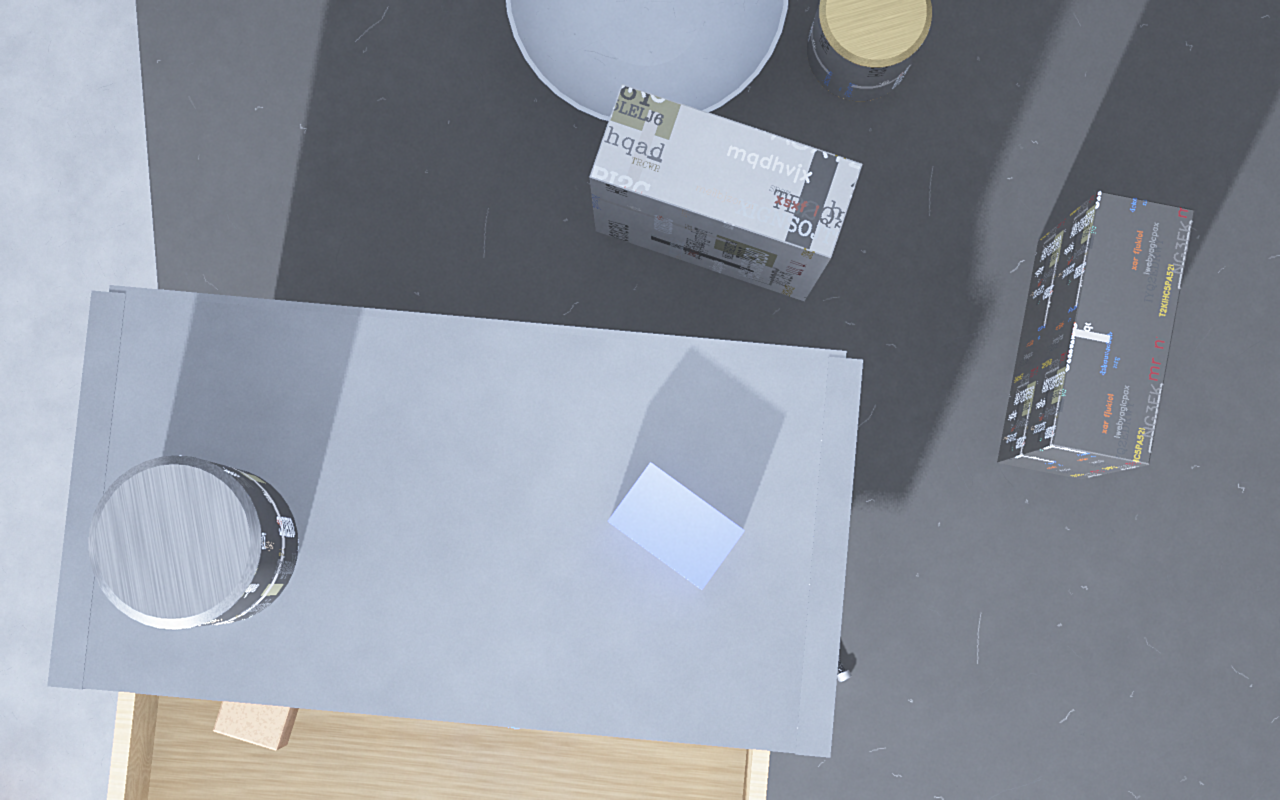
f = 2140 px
1. Measure how much further back the spot at [668, 93] is relative to the box at [719, 193]. A rough figure will do.
by 20 centimeters
2. From where the camera is, is the spot at [830, 373] the more distant one compared to the spot at [740, 265]? True or false?
false
3. Would the spot at [737, 60] be more than 200 centimeters from the camera in this shot? True or false?
false
4. Give me the range from the camera to the can at [191, 543]. A rough figure will do.
Maybe 91 centimeters.
